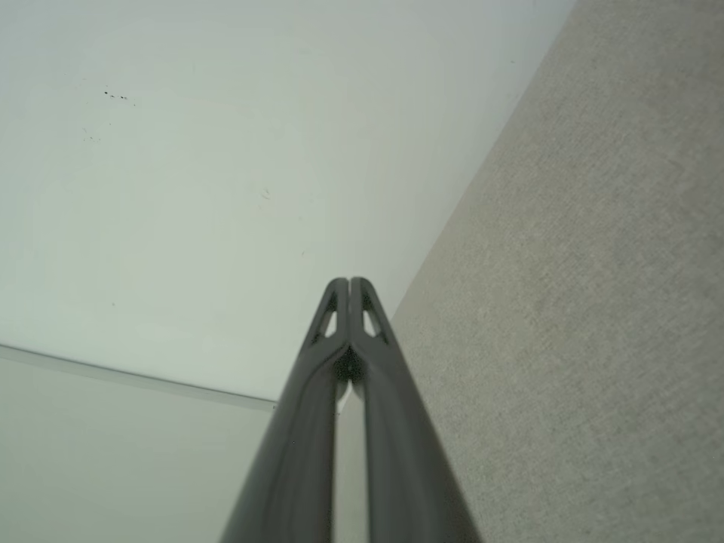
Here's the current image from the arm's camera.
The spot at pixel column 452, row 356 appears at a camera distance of 0.33m.
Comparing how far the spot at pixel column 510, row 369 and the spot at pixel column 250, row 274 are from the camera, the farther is the spot at pixel column 250, row 274.
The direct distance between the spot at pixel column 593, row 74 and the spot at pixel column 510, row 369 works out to 0.21m.
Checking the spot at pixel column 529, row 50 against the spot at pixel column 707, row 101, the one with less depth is the spot at pixel column 707, row 101.
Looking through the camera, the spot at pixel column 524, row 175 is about 0.30m away.
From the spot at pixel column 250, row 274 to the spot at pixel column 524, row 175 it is 0.54m.
